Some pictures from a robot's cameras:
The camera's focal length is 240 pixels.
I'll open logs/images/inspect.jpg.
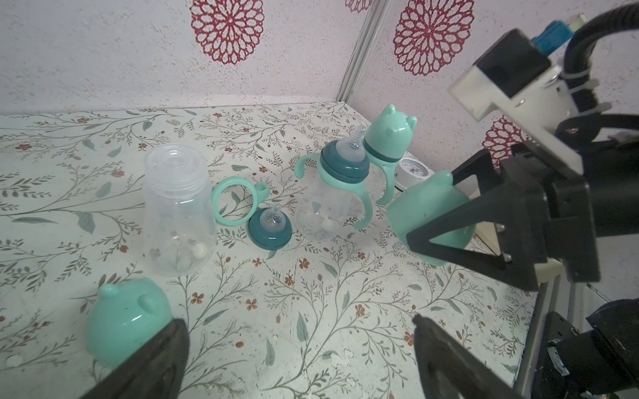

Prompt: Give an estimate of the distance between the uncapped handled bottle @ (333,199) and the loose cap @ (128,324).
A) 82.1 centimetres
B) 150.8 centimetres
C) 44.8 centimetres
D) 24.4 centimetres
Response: D)

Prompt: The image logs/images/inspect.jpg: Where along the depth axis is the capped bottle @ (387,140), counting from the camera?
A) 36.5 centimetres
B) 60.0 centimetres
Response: A)

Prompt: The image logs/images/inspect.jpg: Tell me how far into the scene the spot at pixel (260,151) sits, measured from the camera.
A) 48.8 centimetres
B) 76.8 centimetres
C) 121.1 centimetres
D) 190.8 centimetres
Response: A)

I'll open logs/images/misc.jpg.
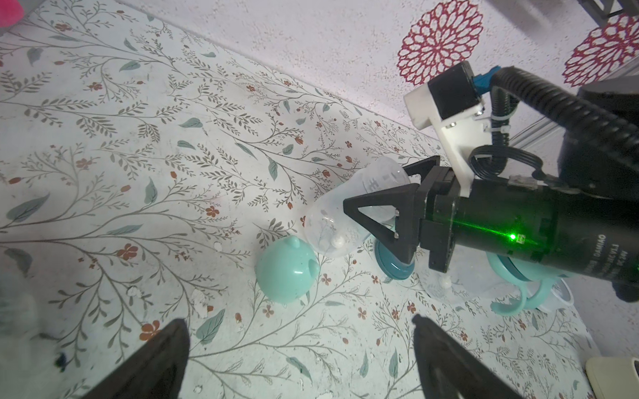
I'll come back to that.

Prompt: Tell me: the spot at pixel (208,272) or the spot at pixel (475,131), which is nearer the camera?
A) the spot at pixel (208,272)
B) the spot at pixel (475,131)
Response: B)

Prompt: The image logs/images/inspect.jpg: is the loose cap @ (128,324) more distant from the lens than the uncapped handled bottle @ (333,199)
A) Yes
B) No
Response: B)

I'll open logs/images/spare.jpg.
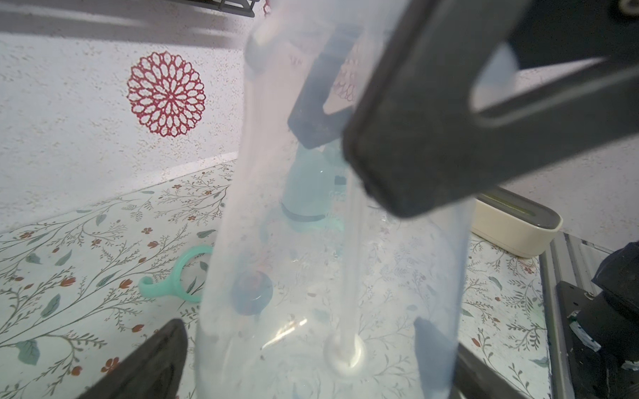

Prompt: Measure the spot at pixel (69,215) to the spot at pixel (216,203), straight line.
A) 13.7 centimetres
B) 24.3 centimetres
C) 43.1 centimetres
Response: B)

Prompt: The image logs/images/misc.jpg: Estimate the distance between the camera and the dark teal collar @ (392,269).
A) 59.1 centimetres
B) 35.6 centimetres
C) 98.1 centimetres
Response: B)

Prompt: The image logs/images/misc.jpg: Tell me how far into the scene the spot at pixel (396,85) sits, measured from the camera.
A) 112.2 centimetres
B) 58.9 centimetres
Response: B)

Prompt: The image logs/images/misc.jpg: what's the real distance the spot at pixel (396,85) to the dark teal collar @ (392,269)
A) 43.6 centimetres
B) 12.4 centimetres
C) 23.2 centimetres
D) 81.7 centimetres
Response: A)

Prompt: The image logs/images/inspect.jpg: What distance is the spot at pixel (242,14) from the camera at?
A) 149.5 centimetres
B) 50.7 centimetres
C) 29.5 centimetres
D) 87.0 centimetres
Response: B)

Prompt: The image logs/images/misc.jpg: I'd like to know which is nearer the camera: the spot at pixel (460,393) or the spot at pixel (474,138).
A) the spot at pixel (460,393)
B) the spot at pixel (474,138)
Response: A)

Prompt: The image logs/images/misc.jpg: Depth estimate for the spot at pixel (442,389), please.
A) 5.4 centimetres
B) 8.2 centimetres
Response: B)

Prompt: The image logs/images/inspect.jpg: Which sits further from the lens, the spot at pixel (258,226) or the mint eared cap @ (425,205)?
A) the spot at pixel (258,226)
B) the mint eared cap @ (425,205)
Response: A)

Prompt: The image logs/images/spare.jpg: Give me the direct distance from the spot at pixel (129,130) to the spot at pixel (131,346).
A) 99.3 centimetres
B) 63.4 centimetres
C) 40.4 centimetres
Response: C)

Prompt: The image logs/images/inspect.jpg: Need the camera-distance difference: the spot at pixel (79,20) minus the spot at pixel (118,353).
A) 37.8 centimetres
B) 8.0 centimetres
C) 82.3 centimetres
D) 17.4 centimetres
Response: D)

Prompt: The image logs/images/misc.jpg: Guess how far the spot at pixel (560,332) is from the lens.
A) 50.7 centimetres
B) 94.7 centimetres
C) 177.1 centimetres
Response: A)

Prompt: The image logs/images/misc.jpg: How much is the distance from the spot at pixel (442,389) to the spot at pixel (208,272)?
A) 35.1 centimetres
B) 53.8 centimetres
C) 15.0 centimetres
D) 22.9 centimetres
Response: D)

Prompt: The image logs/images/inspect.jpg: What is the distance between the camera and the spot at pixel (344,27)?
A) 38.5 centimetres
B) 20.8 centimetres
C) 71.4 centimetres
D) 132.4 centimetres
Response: C)

